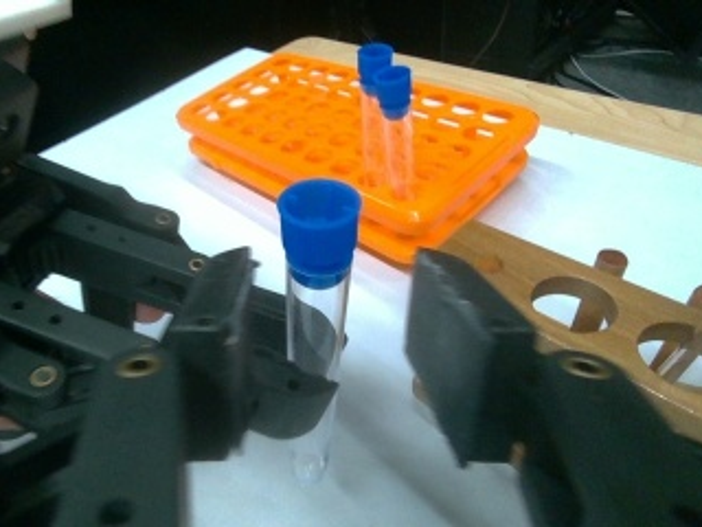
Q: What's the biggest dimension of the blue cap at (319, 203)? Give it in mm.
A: The longest measurement of the blue cap at (319, 203) is around 24 mm.
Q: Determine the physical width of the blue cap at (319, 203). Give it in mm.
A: The width of the blue cap at (319, 203) is 16 mm.
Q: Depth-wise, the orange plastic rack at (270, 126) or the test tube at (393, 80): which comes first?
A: Looking at the orange plastic rack at (270, 126) and the test tube at (393, 80), what sits nearer the lens is the test tube.
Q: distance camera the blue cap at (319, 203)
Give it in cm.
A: The z-distance from the camera to the blue cap at (319, 203) is 10.5 cm.
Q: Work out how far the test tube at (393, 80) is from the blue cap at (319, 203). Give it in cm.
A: The vector from the test tube at (393, 80) to the blue cap at (319, 203) has a length of 12.7 cm.
